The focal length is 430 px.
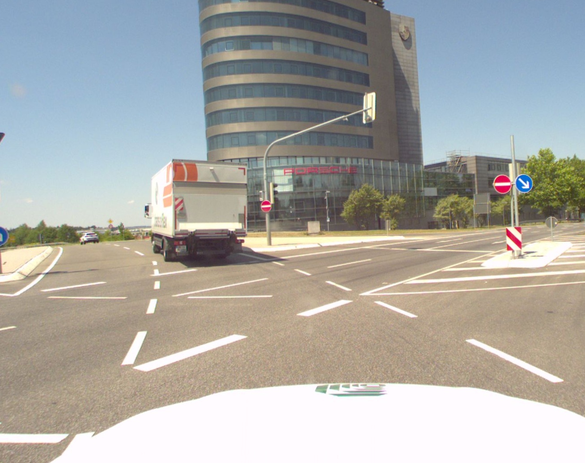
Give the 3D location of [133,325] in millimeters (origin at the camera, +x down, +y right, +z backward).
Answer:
(1426, -2410, -7166)

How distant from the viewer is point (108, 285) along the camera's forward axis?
11903 millimetres

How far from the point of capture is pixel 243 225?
15382 millimetres

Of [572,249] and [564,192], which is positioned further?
[564,192]

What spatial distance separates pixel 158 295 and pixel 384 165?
6862 centimetres

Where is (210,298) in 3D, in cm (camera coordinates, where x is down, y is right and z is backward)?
(136, -162, -933)

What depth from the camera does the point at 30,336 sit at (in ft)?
22.2

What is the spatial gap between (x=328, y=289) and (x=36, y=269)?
1166 centimetres

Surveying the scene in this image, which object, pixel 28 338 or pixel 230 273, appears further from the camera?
pixel 230 273

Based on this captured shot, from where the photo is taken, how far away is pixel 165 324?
279 inches

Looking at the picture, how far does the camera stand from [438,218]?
65.7 meters

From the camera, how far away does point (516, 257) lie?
44.6 ft

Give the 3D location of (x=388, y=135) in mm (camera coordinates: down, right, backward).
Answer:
(-16814, 17364, -74579)

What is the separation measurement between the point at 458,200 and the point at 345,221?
20812 mm

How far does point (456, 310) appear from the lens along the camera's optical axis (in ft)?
22.9

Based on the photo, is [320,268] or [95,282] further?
[320,268]

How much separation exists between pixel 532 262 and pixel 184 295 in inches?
396

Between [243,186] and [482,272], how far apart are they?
27.4 feet

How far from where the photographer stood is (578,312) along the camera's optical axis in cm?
628

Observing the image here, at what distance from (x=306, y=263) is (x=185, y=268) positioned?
4.19 m

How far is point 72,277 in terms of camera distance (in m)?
13.8

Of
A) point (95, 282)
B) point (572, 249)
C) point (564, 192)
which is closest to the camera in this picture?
point (95, 282)

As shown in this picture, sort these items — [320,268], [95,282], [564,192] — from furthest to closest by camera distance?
1. [564,192]
2. [320,268]
3. [95,282]
